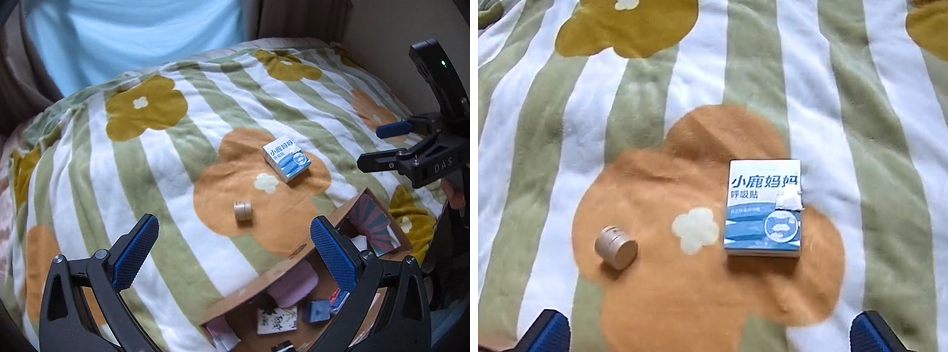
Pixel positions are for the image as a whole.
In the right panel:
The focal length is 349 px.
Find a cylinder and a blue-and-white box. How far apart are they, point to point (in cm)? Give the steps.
Cylinder: at (616, 249), depth ≈ 30.2 cm
Blue-and-white box: at (765, 207), depth ≈ 29.2 cm
Difference in the image plane ≈ 13.5 cm
Depth difference = 30.2 - 29.2 = 1.0 cm
Distance = sqrt(difference in the image plane^2 + depth difference^2) = sqrt(13.5^2 + 1.0^2) = 13.5 cm
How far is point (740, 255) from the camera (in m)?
0.304
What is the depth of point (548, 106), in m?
0.401
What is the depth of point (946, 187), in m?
0.287
